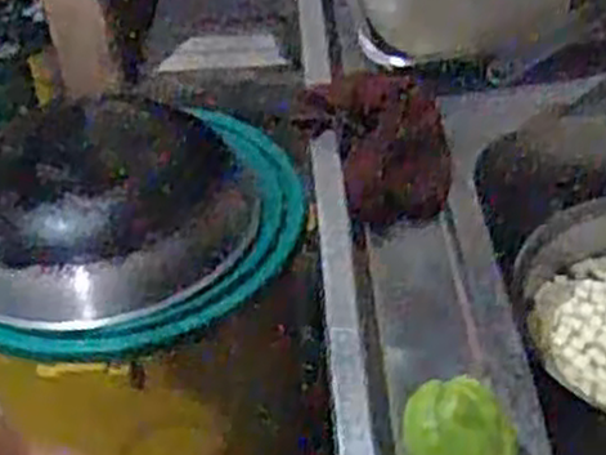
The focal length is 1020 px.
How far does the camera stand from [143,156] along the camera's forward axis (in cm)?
109.8

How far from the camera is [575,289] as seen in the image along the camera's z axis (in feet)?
2.781

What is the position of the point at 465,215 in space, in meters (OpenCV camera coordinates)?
(0.137, -0.010, 0.855)

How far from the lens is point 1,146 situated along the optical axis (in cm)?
113.0

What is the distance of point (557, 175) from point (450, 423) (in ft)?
1.198

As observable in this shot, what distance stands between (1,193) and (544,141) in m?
0.597

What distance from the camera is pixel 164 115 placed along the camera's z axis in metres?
1.076

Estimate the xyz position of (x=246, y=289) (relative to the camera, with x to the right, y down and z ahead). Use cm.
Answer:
(-6.0, 6.6, 109.4)

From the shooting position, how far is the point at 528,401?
1.992ft

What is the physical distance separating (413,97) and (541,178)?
0.131 m

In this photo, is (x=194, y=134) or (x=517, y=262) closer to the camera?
(x=517, y=262)

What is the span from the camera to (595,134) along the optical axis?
2.850 ft

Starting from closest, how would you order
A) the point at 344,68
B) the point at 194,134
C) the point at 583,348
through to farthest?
the point at 583,348 → the point at 344,68 → the point at 194,134

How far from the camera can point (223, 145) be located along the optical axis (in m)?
1.066

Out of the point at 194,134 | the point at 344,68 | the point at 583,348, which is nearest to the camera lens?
the point at 583,348

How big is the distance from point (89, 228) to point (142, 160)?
0.321 feet

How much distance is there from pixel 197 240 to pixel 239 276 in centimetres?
6.1

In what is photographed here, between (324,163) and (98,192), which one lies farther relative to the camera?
(98,192)

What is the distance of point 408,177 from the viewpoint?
0.856 metres

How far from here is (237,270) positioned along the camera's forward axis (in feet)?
3.594

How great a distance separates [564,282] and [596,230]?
55mm

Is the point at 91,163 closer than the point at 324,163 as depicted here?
No

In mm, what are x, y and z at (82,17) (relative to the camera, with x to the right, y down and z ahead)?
(-332, -318, 1582)
